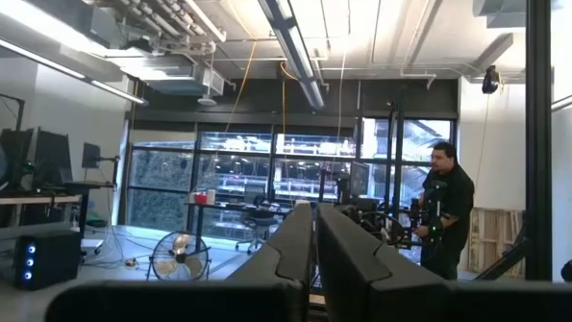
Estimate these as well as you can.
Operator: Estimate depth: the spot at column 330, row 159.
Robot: In this image, the depth of the spot at column 330, row 159 is roughly 4.70 m.
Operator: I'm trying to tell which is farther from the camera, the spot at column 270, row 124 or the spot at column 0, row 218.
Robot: Between the spot at column 270, row 124 and the spot at column 0, row 218, the object deeper in the scene is the spot at column 270, row 124.
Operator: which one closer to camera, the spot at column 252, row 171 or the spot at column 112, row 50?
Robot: Between the spot at column 112, row 50 and the spot at column 252, row 171, the nearer to the camera turns out to be the spot at column 112, row 50.
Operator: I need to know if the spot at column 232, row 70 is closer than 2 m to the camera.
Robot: nope
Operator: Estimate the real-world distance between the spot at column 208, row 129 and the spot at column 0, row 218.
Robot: Straight-line distance, the spot at column 208, row 129 to the spot at column 0, row 218: 2.88 m.
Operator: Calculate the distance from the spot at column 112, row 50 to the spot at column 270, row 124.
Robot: The 3D distance between the spot at column 112, row 50 and the spot at column 270, row 124 comes to 2.33 m.
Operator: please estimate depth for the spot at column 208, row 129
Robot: The range from the camera to the spot at column 208, row 129 is 5.12 m.
